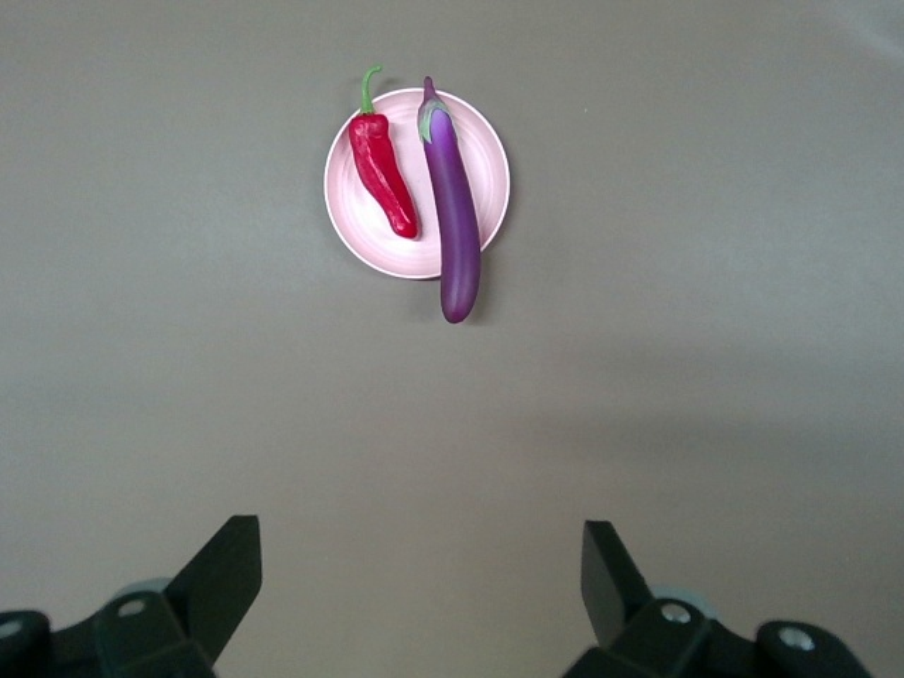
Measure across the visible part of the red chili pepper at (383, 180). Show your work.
True size ≈ 14.8 cm
Edges: (361, 89), (396, 232)
Size in pixels = √((396 - 361)² + (232 - 89)²) = 147 px
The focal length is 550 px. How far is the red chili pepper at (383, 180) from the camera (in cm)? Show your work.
Depth = focal length · true size / size in pixels = 550 · 14.8 / 147 = 55.4 cm
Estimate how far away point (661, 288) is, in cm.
60.2
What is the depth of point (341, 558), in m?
0.657
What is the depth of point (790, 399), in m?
0.607
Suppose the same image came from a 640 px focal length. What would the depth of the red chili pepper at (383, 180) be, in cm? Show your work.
Depth = focal length · true size / size in pixels = 640 · 14.8 / 147 = 64.4 cm
